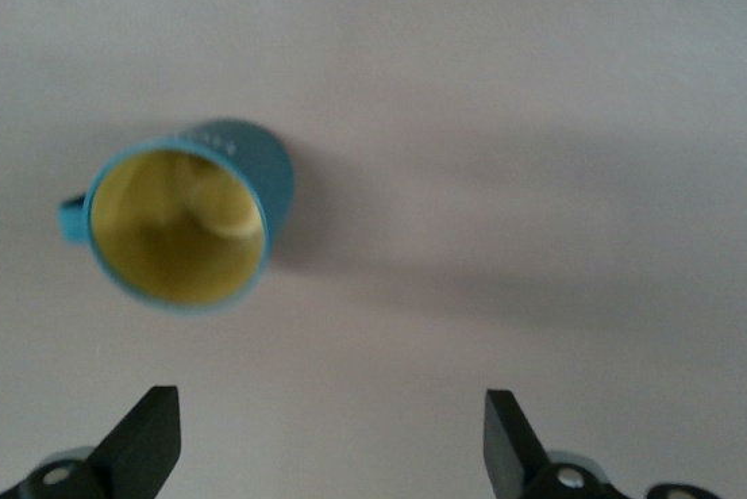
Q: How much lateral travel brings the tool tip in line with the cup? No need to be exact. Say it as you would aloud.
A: eleven centimetres to the left
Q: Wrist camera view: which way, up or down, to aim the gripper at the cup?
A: up
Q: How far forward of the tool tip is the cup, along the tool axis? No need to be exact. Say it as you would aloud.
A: seventeen centimetres
